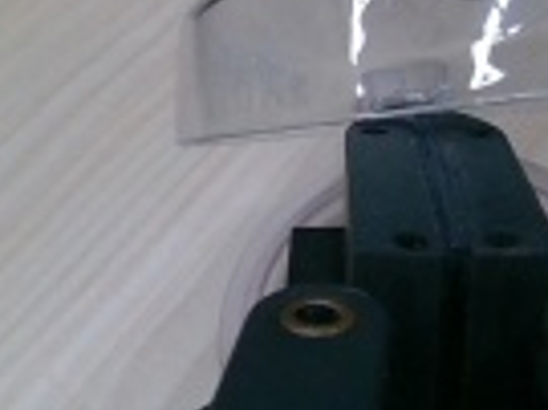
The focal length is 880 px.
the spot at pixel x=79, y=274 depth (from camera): 11.0in.
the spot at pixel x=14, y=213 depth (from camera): 11.7in.
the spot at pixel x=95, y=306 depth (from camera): 10.7in.
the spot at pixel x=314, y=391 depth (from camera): 2.6in.
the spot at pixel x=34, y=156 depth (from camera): 12.3in.
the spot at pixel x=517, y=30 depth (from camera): 4.2in.
